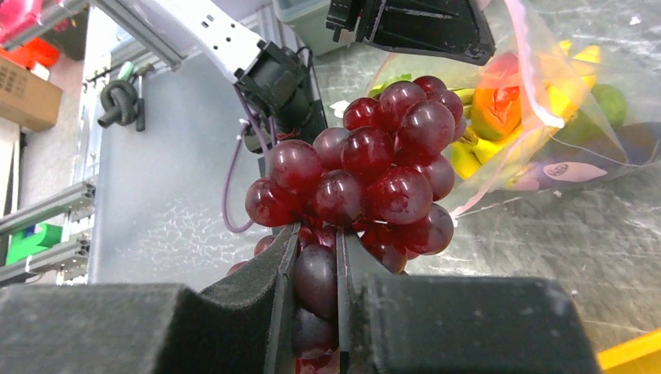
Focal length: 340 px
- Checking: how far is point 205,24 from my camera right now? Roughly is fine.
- 0.40 metres
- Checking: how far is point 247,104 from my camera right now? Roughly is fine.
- 0.49 metres
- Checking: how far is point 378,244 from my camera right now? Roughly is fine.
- 0.13 metres
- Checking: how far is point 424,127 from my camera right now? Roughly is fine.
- 0.12 metres
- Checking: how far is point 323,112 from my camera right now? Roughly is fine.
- 0.56 metres
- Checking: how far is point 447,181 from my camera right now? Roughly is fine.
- 0.13 metres
